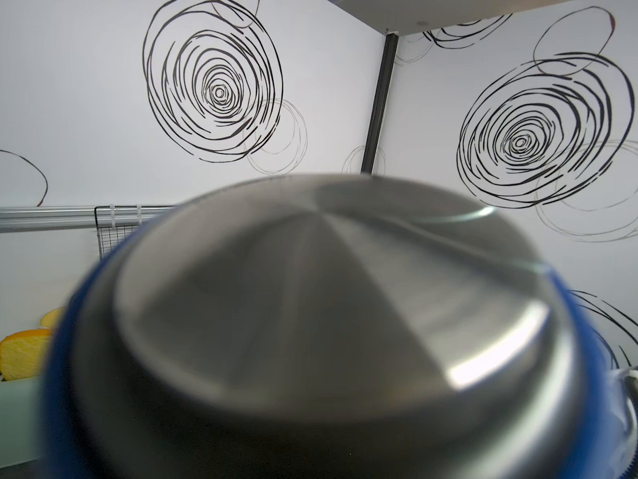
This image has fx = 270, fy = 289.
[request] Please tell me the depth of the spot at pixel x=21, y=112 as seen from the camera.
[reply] About 44.9 cm.
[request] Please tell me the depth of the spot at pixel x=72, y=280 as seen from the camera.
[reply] About 56.5 cm.
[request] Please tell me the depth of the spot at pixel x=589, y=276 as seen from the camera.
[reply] About 57.3 cm.
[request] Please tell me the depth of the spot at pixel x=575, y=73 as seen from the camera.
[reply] About 57.1 cm.
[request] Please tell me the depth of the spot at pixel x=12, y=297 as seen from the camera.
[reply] About 51.5 cm.
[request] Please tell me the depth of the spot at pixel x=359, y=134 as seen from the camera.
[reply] About 94.8 cm.
